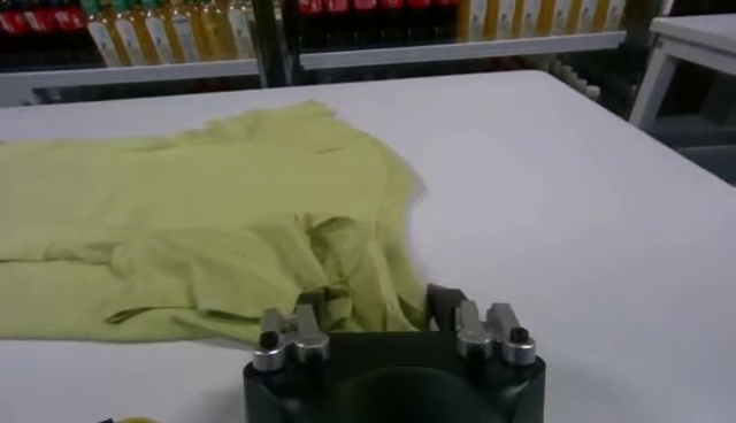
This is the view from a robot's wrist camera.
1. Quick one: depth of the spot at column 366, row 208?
0.320 m
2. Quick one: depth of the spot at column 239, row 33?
0.998 m
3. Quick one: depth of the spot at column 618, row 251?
0.272 m
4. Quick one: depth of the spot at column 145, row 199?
0.350 m
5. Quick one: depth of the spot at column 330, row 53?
1.012 m
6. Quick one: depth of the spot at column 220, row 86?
1.208 m
